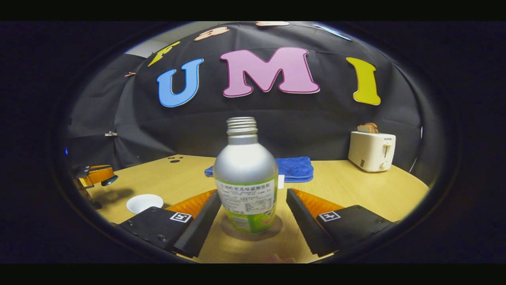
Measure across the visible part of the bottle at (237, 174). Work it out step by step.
Physical size ≈ 6.2 cm
Edges: (213, 174), (277, 174)
Apparent size = 277 - 213 = 64 px
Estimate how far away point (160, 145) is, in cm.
52.9
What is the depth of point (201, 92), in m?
0.401
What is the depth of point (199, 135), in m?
0.508
